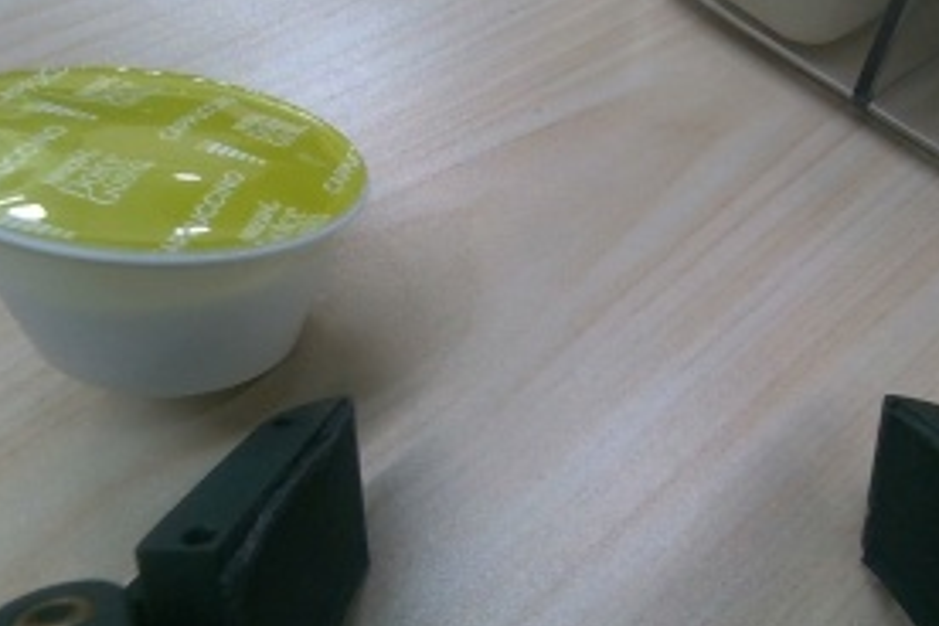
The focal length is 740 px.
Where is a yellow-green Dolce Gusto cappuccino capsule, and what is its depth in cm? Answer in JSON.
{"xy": [141, 185], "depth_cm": 9.2}
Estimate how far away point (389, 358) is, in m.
0.126
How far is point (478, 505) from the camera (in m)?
0.113
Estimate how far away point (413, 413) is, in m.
0.121
